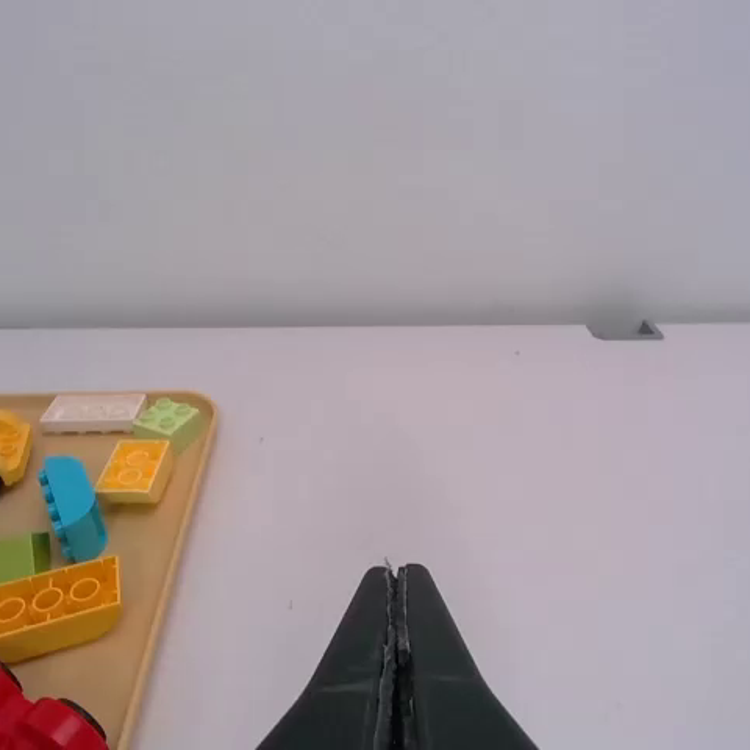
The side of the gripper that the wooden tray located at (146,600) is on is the left.
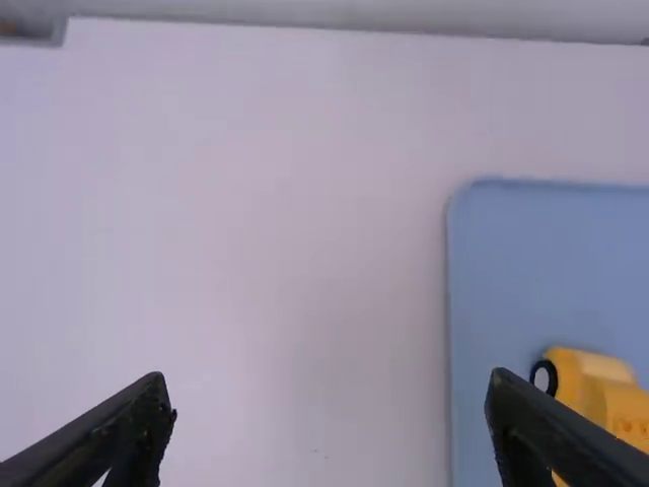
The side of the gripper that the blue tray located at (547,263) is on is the right.
